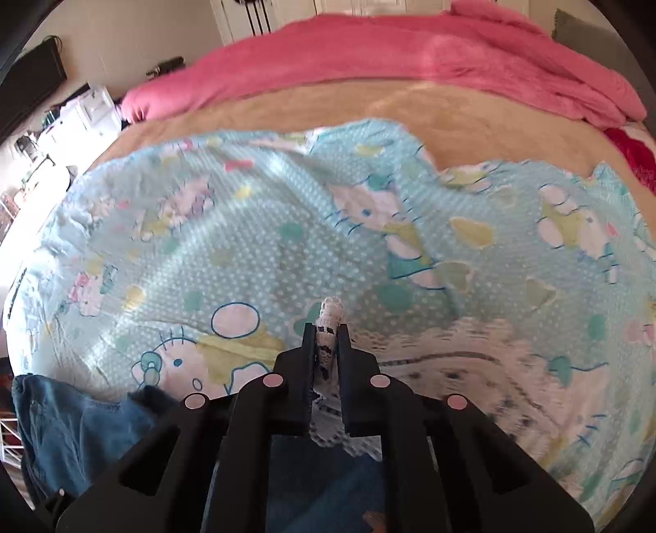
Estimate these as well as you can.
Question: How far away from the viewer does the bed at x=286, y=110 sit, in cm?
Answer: 34.2 centimeters.

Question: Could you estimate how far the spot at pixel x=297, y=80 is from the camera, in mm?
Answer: I'd say 416 millimeters.

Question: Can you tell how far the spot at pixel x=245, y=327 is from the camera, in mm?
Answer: Approximately 148 millimeters.

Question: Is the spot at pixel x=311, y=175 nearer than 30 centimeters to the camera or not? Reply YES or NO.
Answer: YES

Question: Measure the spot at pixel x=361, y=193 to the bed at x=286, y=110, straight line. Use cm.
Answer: My estimate is 25.6 centimeters.

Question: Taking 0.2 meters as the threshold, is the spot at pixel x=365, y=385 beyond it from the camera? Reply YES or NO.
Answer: NO

